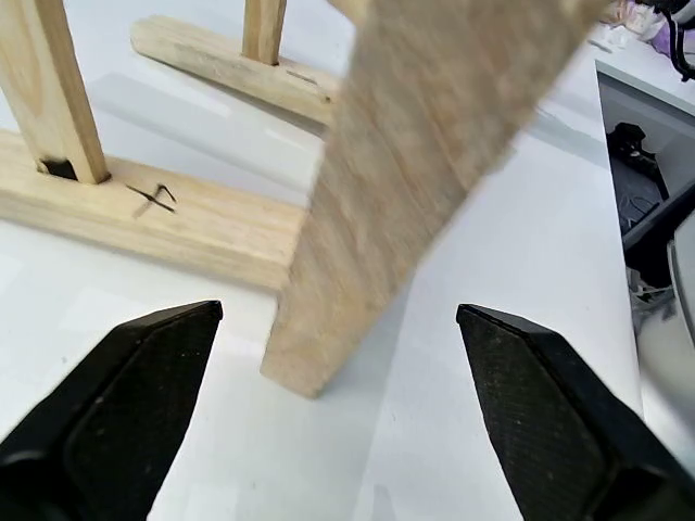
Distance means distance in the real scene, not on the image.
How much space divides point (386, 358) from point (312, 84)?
0.658 ft

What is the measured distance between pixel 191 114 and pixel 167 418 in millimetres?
209

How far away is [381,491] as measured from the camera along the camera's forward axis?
0.128m

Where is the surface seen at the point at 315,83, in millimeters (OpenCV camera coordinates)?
(-23, -145, 238)

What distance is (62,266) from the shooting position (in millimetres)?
138

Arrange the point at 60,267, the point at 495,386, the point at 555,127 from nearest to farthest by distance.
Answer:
the point at 495,386 → the point at 60,267 → the point at 555,127

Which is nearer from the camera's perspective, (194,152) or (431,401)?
(431,401)

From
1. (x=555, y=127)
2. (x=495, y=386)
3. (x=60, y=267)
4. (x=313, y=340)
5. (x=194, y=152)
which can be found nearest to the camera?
(x=495, y=386)

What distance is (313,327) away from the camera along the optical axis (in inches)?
3.98

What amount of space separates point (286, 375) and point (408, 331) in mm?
67

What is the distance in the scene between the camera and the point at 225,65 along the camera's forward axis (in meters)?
0.235

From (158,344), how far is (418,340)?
125 mm

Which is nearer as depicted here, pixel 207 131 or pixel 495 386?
pixel 495 386

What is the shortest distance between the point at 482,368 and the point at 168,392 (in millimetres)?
76

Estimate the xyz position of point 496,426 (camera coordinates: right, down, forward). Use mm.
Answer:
(35, 33, 78)

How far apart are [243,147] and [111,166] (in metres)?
0.082

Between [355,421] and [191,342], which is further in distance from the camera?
[355,421]

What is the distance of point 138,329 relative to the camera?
0.222ft

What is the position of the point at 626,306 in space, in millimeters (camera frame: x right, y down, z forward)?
(195, 15, 231)

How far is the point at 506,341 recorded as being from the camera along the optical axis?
7.4cm

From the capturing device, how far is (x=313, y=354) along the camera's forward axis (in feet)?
0.361

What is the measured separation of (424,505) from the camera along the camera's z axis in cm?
12.9

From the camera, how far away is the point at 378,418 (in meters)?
0.142
